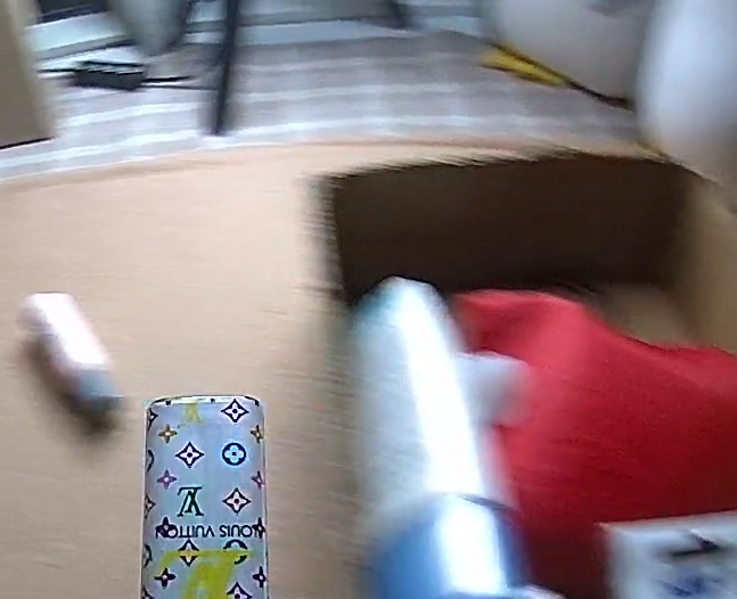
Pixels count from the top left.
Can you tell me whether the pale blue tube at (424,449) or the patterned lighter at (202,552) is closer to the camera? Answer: The patterned lighter is closer to the camera.
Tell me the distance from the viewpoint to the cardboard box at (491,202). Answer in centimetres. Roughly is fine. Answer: 29 centimetres or so.
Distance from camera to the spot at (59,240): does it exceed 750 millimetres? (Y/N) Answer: N
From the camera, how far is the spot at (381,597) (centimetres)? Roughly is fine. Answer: It's roughly 17 centimetres from the lens.
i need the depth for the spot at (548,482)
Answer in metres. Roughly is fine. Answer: 0.20 metres.
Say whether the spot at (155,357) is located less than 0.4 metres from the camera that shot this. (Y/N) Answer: Y
